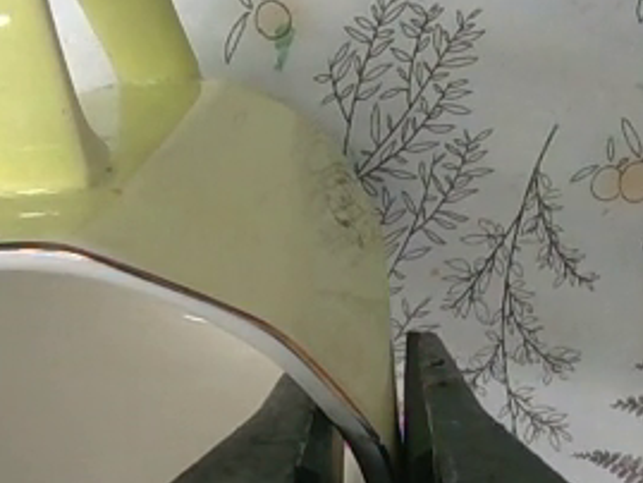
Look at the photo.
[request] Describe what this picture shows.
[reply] Dark gripper jaws straddle the rim of a glossy yellow-green mug with a pale interior, above a light surface printed with leafy sprigs and small round fruit.
[request] Who is nearer to the camera, the spot at (369, 178) or the pale green mug at (156, 247)?
[reply] The pale green mug at (156, 247)
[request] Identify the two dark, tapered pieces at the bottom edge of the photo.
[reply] They look like the jaws of a gripper.
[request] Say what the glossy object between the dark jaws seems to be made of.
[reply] Glazed ceramic
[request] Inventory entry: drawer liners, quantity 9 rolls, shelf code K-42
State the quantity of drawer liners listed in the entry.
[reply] 9 rolls
